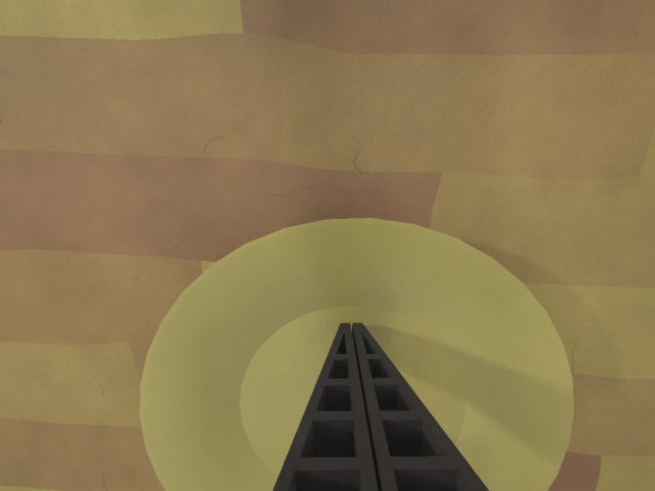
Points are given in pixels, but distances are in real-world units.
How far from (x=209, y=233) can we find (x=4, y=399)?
14.4 cm

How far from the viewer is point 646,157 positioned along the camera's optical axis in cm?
13.4

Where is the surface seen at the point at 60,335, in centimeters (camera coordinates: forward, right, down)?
(15.8, -13.1, 4.4)

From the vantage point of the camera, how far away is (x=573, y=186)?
137 mm

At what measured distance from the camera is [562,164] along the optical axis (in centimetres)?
13.5

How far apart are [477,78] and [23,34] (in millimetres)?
181

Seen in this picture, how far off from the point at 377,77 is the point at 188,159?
0.279ft

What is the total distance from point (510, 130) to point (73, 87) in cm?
18.0

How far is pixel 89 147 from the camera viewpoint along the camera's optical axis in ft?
0.452

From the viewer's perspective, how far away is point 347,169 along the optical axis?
5.41 inches

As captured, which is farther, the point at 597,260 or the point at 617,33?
the point at 597,260

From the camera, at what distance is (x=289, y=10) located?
0.408ft

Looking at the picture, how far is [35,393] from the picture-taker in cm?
16.6

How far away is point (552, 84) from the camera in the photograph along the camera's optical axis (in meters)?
0.128

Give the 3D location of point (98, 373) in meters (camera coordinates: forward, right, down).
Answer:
(0.163, -0.115, 0.065)

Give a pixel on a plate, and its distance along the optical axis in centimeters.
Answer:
(285,326), 15.0 centimeters
